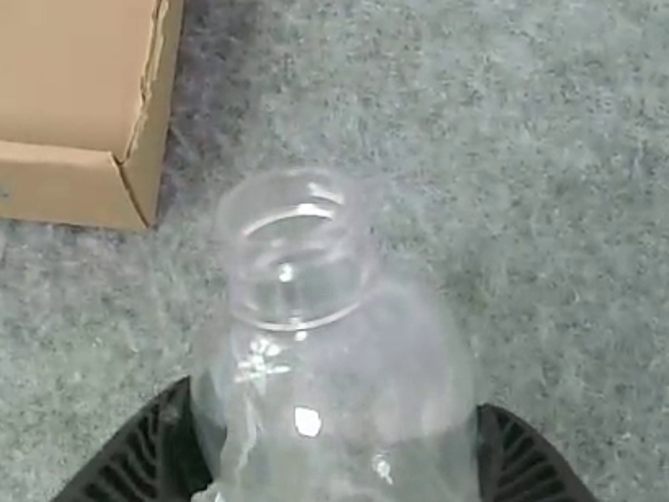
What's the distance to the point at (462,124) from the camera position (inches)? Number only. 10.1
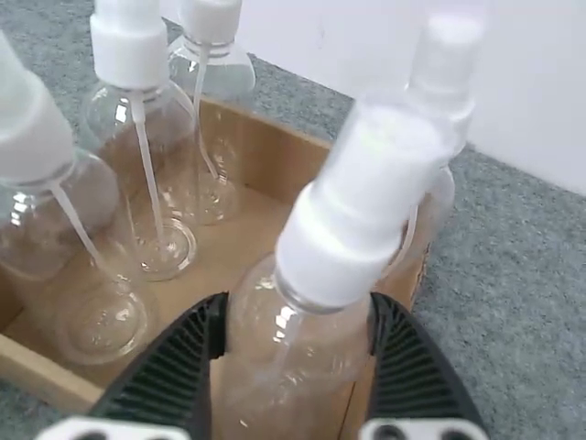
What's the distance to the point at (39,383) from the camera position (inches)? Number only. 5.4
